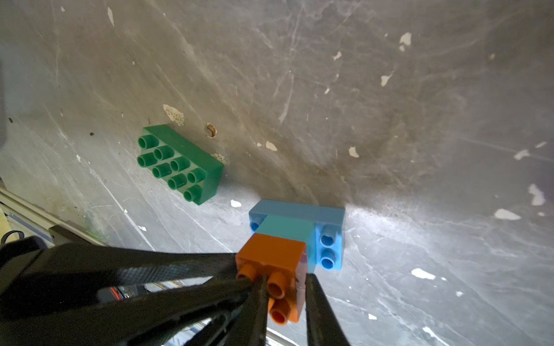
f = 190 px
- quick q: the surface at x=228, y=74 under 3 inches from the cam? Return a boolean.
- false
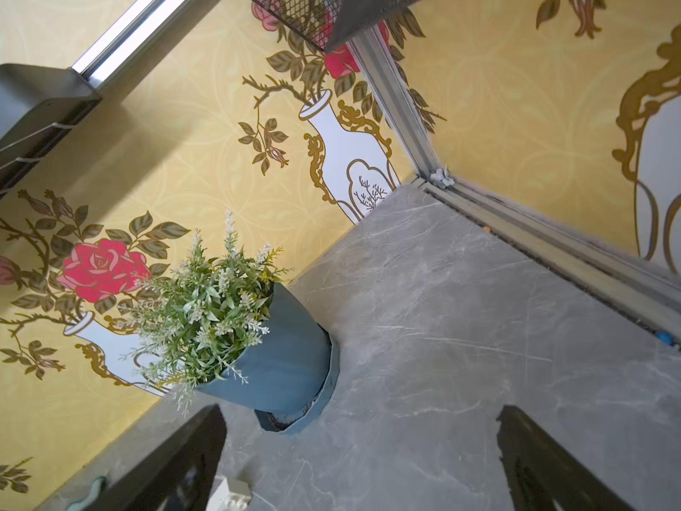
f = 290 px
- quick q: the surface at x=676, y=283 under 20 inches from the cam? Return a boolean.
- true
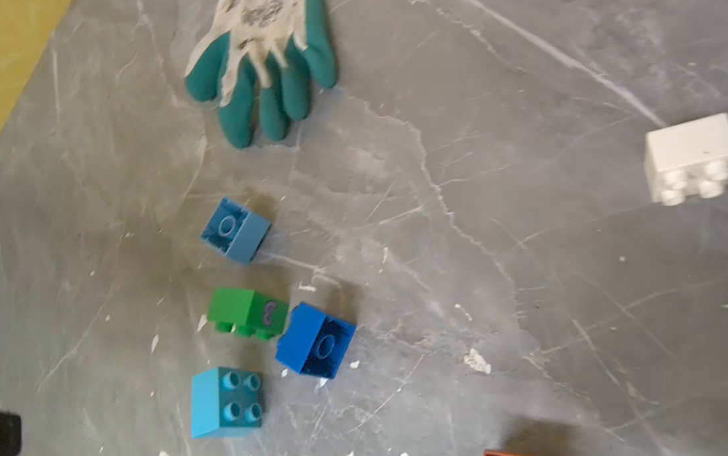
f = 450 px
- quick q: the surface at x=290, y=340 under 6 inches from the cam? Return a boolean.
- false
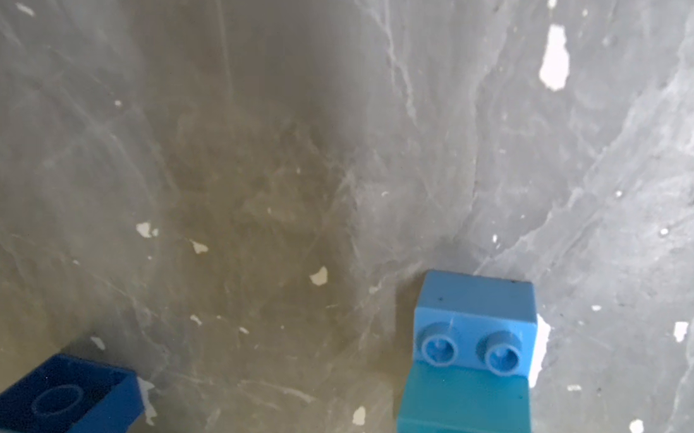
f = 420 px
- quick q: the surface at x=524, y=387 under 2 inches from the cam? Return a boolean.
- false
